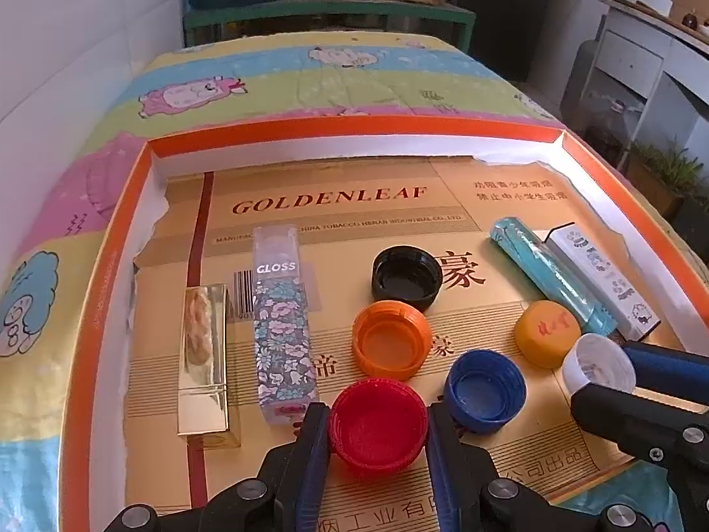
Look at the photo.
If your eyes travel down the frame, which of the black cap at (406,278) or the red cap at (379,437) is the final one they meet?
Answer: the red cap
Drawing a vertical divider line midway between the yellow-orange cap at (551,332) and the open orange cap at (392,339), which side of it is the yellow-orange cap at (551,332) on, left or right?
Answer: right
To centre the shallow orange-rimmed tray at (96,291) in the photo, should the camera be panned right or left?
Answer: left
